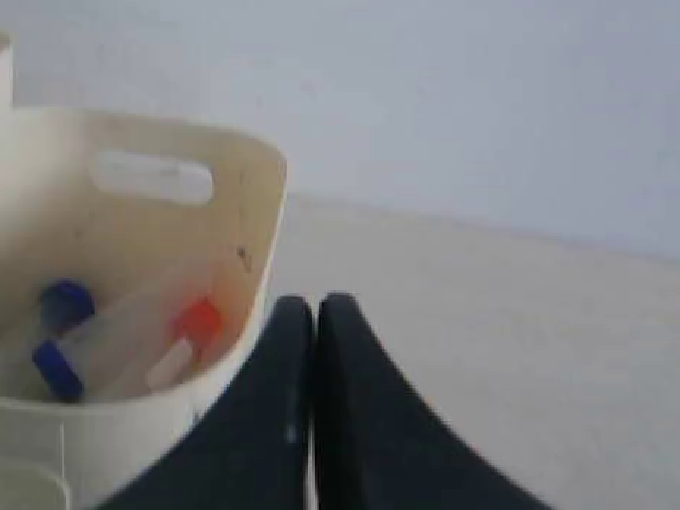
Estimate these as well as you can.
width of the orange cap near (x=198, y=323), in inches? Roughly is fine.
Measured across, the orange cap near (x=198, y=323) comes to 1 inch.
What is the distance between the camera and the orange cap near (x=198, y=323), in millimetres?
The z-distance from the camera to the orange cap near (x=198, y=323) is 483 millimetres.
